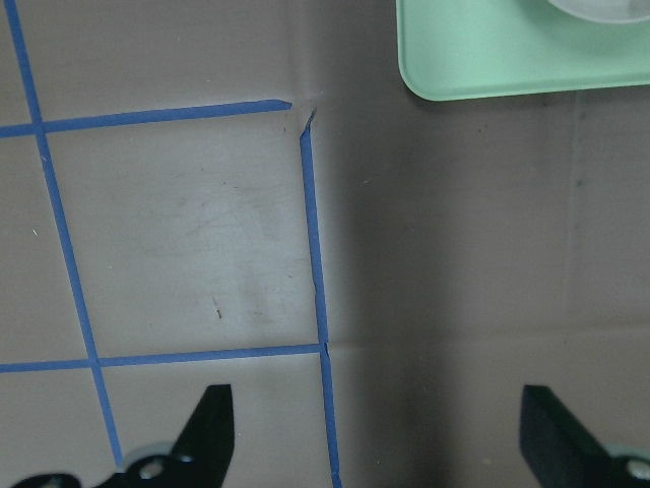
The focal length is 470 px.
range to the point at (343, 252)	45cm
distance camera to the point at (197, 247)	45cm
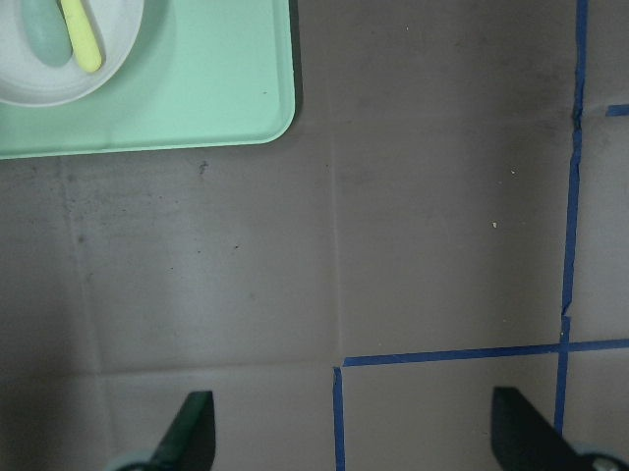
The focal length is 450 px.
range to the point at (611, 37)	41cm
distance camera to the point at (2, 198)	43cm
